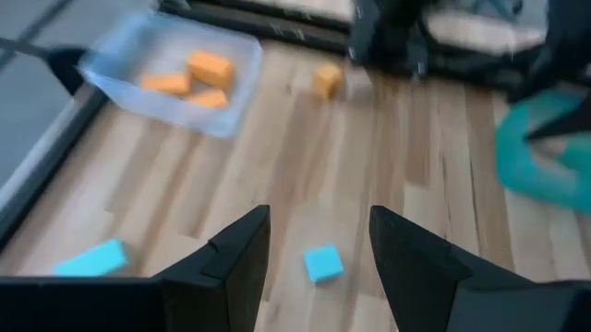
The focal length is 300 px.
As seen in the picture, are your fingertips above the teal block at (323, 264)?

Yes.

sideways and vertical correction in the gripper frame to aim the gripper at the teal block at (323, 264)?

Right 15 millimetres; down 136 millimetres.

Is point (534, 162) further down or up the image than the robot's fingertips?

Up.

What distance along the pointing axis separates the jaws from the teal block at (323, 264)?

151 millimetres.

